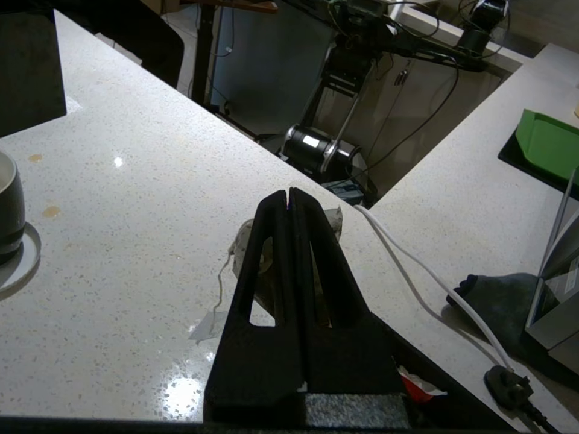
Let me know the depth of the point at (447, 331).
18.0 inches
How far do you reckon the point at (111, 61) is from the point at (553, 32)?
72.4 inches
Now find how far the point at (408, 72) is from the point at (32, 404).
58.6 inches
